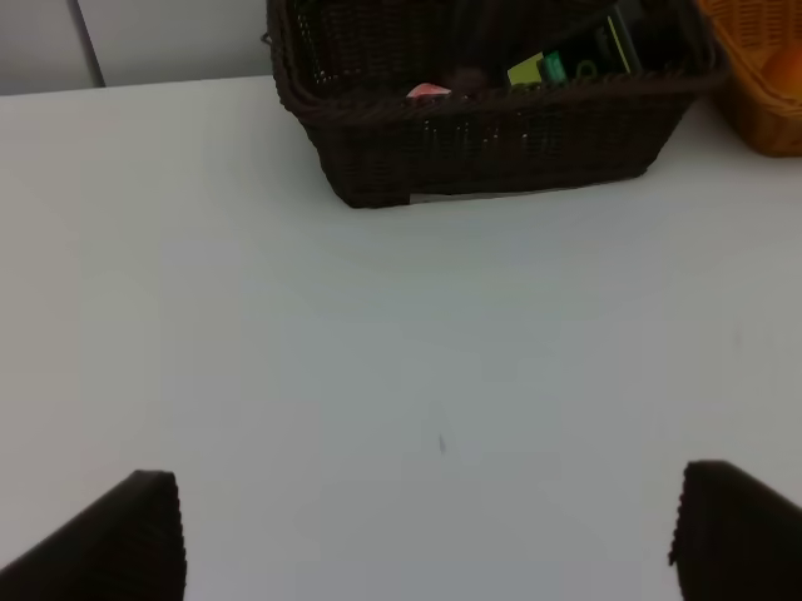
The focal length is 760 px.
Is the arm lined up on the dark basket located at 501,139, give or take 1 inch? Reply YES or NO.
NO.

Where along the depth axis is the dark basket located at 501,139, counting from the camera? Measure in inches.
19.9 inches.

